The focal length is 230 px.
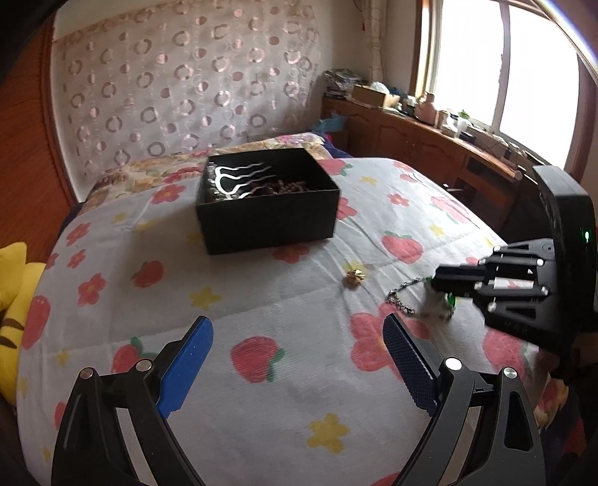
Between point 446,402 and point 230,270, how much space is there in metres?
0.186

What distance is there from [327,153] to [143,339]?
3.885 feet

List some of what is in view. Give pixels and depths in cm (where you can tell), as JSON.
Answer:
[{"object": "chain", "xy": [392, 298]}, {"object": "patterned curtain", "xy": [187, 86], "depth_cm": 130.5}, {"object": "floral bedspread", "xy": [262, 299], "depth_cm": 17.8}, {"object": "cluttered wooden cabinet", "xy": [430, 138], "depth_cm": 110.2}, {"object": "black jewelry box", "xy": [267, 200], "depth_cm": 18.2}, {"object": "small gold trinket", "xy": [354, 277], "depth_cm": 19.4}]

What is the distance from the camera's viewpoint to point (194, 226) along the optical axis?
0.793 ft

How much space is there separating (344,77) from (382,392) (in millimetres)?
2259

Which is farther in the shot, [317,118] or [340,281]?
[317,118]

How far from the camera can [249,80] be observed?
1.496 m

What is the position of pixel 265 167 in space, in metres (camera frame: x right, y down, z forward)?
(-0.043, -0.112, 0.281)

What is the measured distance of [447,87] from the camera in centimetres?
119.6

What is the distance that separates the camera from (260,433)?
0.105 m

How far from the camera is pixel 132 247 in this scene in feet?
0.698

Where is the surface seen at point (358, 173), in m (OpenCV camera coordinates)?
(0.102, -0.137, 0.365)

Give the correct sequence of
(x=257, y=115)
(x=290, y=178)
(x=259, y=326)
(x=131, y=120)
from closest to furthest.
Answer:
(x=259, y=326)
(x=290, y=178)
(x=131, y=120)
(x=257, y=115)

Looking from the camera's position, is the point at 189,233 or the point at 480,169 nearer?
the point at 189,233

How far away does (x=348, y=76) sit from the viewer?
1634 mm

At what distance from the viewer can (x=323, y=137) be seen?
1.321 m

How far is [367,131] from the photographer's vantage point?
5.087ft

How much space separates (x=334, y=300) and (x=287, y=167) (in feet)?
0.623
